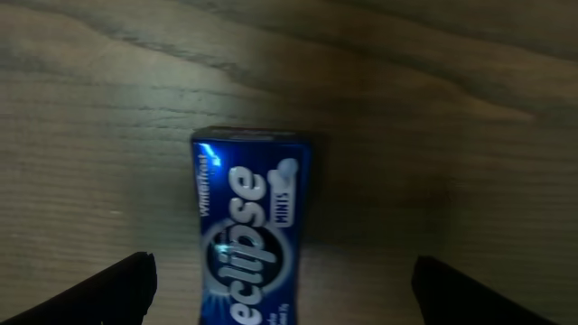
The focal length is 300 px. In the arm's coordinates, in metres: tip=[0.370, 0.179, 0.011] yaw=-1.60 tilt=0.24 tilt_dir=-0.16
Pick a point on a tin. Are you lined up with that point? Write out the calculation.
Tin: at (248, 239)
Spot straight below the gripper: (288, 255)
Gap right in the image ≈ -0.013 m
Gap up in the image ≈ 0.007 m
Image right, in the arm's axes = (cos(yaw), sin(yaw)) = (cos(-1.60), sin(-1.60)) = (-0.029, -1.000)
Image up, in the arm's axes = (-sin(yaw), cos(yaw)) = (1.000, -0.029)
Move = gap right × image right + gap up × image up = -0.013 × (-0.029, -1.000) + 0.007 × (1.000, -0.029) = (0.007, 0.013) m
New position = tip + move = (0.370, 0.179) + (0.007, 0.013) = (0.377, 0.192) m
Length of the move = √(0.007² + 0.013²) = 0.015 m
Lined up (within 0.02 m)? 0.015 < 0.02, so yes
